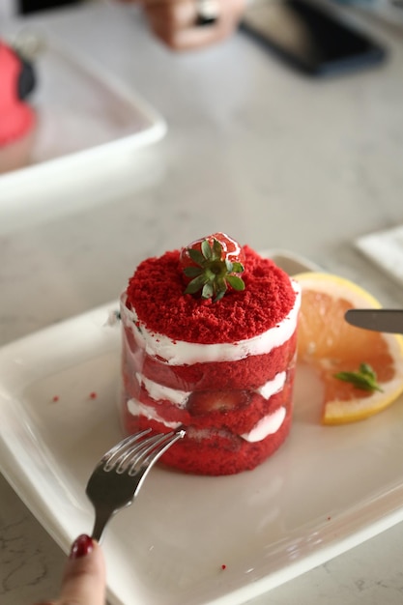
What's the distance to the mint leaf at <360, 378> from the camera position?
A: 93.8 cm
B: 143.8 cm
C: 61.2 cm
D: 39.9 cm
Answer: C: 61.2 cm
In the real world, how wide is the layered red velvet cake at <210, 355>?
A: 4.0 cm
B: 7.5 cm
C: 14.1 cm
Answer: B: 7.5 cm
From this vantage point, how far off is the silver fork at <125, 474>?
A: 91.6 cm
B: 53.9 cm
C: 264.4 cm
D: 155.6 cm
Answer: B: 53.9 cm
